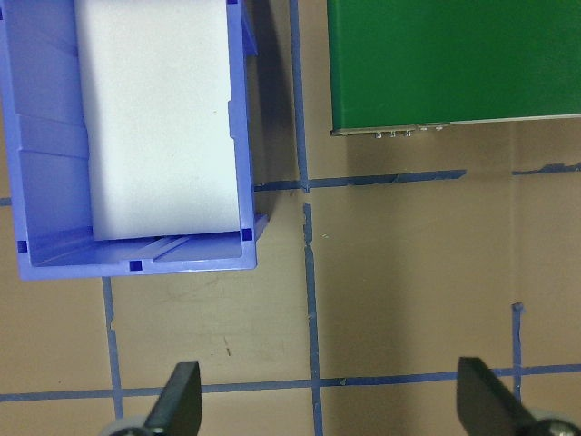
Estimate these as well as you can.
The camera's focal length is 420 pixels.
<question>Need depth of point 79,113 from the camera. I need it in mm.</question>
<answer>Approx. 433 mm</answer>
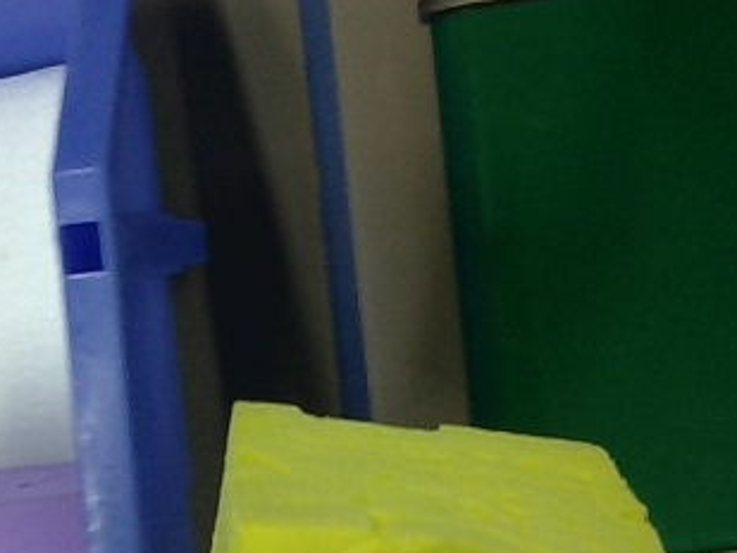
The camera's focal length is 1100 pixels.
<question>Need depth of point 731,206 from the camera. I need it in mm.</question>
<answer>Approx. 289 mm</answer>
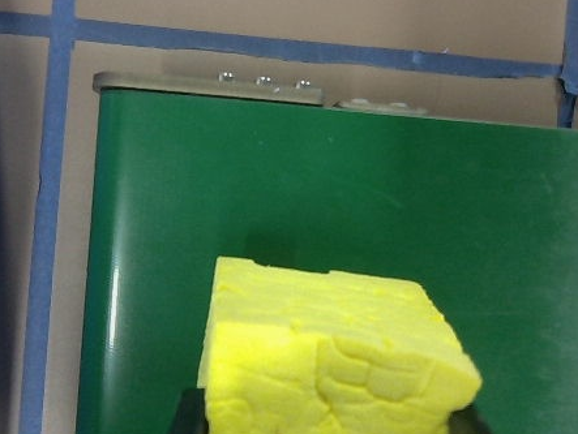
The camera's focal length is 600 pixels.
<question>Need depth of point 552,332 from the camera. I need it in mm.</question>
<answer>Approx. 222 mm</answer>
